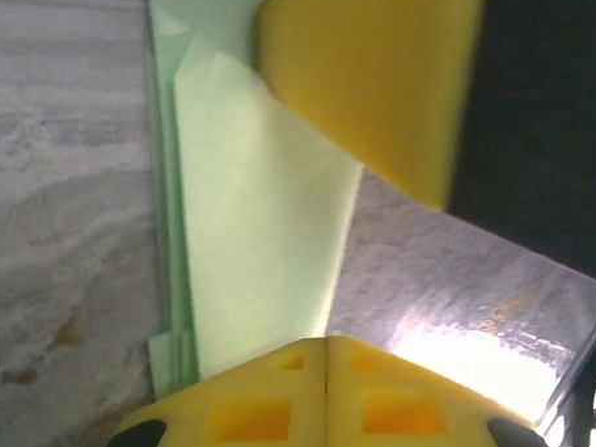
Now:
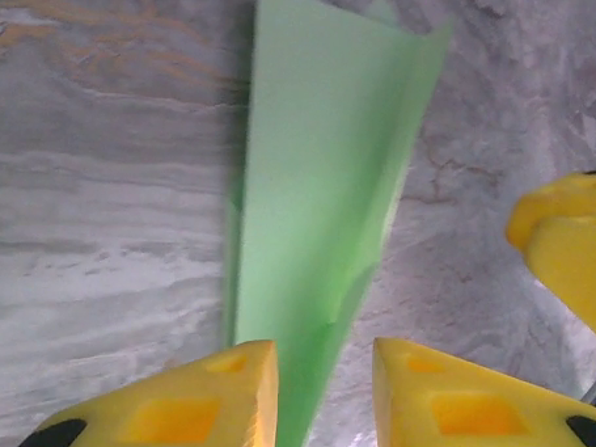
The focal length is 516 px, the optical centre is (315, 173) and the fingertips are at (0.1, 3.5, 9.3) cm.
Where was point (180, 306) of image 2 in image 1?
[62, 232]
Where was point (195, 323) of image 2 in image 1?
[105, 253]
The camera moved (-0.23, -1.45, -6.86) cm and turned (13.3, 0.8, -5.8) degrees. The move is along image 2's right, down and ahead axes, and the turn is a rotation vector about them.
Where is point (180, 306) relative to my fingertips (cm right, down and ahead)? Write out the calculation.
In image 1: (62, 232)
Lens distortion: small
Without the rotation = (62, 232) rotated by (-13.3, -0.8, 5.8) degrees = (29, 331)
Shift in x = 29 - 180 = -151 px
Pixels from centre = 29 - 315 = -286 px
Depth = (focal length * move right - pixels from centre * move ahead) / shift = (516 * (-0.23) - (-286) * (-6.86)) / (-151) = (-118.68 - 1961.96) / (-151) = -2080.64 / (-151) = 13.8 cm
Right of the camera = (x - centre x) * depth / focal length = (180 - 315) * 13.8 / 516 = -3.6 cm
Down from the camera = (y - centre y) * depth / focal length = (306 - 173) * 13.8 / 516 = 3.6 cm
Offset = (right, down, depth) - fingertips = (-3.6, 3.6, 13.8) - (0.1, 3.5, 9.3) = (-3.7, 0.1, 4.5) cm
Between the fingers? no
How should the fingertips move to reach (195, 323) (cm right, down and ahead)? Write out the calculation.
In image 1: (105, 253)
Lens distortion: small
Without the rotation = (105, 253) rotated by (-13.3, -0.8, 5.8) degrees = (69, 359)
Shift in x = 69 - 195 = -126 px
Pixels from centre = 69 - 315 = -246 px
Depth = (focal length * move right - pixels from centre * move ahead) / shift = (516 * (-0.23) - (-246) * (-6.86)) / (-126) = (-118.68 - 1687.56) / (-126) = -1806.24 / (-126) = 14.3 cm
Right of the camera = (x - centre x) * depth / focal length = (195 - 315) * 14.3 / 516 = -3.3 cm
Down from the camera = (y - centre y) * depth / focal length = (323 - 173) * 14.3 / 516 = 4.2 cm
Offset = (right, down, depth) - fingertips = (-3.3, 4.2, 14.3) - (0.1, 3.5, 9.3) = (-3.4, 0.7, 5.0) cm
Between the fingers? no
